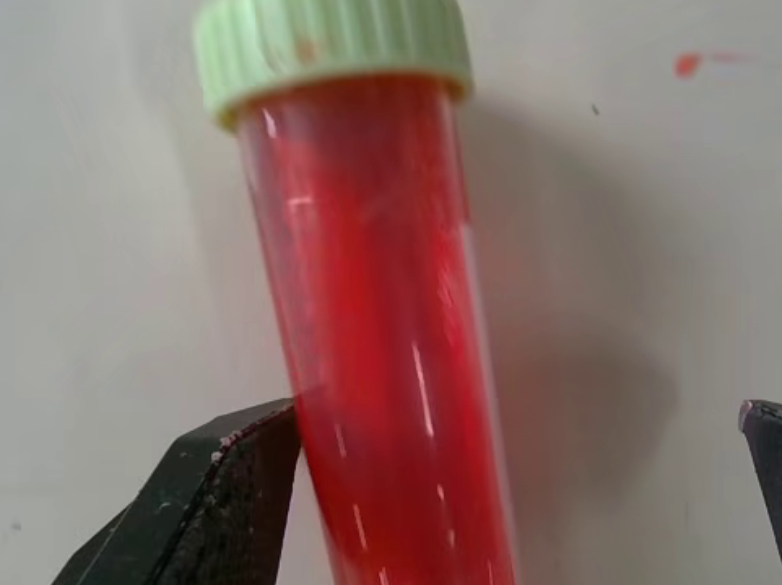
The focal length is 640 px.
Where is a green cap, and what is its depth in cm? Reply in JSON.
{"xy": [270, 38], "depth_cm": 7.7}
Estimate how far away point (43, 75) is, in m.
0.101
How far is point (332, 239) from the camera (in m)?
0.083
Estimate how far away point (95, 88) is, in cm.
10.2
